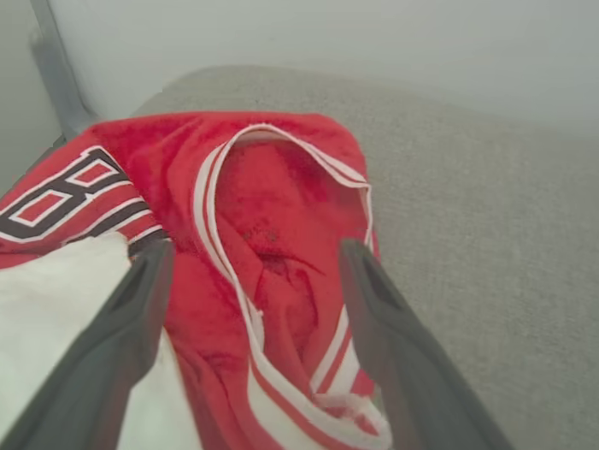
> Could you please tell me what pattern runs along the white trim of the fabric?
A red stripe
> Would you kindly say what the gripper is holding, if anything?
Nothing, its fingers are open
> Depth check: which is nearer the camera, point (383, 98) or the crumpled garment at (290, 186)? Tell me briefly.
The crumpled garment at (290, 186).
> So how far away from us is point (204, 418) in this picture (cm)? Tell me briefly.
13.6 cm.
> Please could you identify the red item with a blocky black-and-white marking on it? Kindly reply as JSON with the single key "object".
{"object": "jersey"}
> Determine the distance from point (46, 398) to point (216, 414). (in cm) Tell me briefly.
About 8.3 cm.
